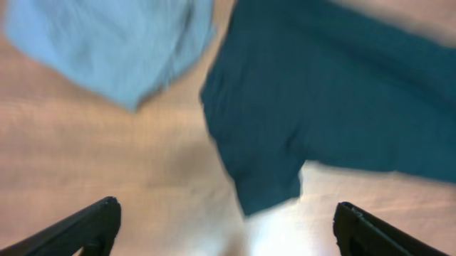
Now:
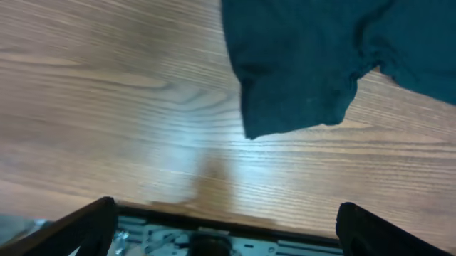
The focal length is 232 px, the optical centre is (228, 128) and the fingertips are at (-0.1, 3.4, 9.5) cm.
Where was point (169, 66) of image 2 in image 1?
[194, 180]
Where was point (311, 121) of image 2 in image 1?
[282, 197]
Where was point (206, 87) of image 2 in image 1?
[216, 188]
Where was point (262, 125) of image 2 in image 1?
[253, 205]
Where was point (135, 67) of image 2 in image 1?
[175, 184]
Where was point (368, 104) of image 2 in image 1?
[314, 180]
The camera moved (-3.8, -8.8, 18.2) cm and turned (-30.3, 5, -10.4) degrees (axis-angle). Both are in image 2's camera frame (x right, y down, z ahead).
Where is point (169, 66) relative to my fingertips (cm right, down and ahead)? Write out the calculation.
Match in image 1: (194, 180)
Lens distortion: small
With the camera's turn undone = (194, 180) rotated by (30.3, -5, 10.4) degrees = (174, 45)
Parallax in y = 45 - 66 = -21 px
Pixels from centre = 45 - 128 = -83 px
Depth = (focal length · move down - pixels from centre · move ahead) / parallax = (232 · (-8.8) - (-83) · 18.2) / (-21) = (-2041.6 - (-1510.6)) / (-21) = -531 / (-21) = 25.3 cm
Right of the camera = (x - centre x) · depth / focal length = (169 - 228) · 25.3 / 232 = -6.4 cm
Down from the camera = (y - centre y) · depth / focal length = (66 - 128) · 25.3 / 232 = -6.8 cm
Offset = (right, down, depth) - fingertips = (-6.4, -6.8, 25.3) - (-0.1, 3.4, 9.5) = (-6.3, -10.2, 15.8) cm
Between the fingers? no
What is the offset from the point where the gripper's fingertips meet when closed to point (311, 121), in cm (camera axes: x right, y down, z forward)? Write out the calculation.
Match in image 1: (282, 197)
Lens distortion: small
With the camera's turn undone = (282, 197) rotated by (30.3, -5, 10.4) degrees = (258, 78)
Parallax in x = 258 - 311 = -53 px
Pixels from centre = 258 - 228 = 30 px
Depth = (focal length · move right - pixels from centre · move ahead) / parallax = (232 · (-3.8) - 30 · 18.2) / (-53) = (-881.6 - 546) / (-53) = -1427.6 / (-53) = 26.9 cm
Right of the camera = (x - centre x) · depth / focal length = (311 - 228) · 26.9 / 232 = 9.6 cm
Down from the camera = (y - centre y) · depth / focal length = (121 - 128) · 26.9 / 232 = -0.8 cm
Offset = (right, down, depth) - fingertips = (9.6, -0.8, 26.9) - (-0.1, 3.4, 9.5) = (9.7, -4.2, 17.4) cm
Between the fingers? no
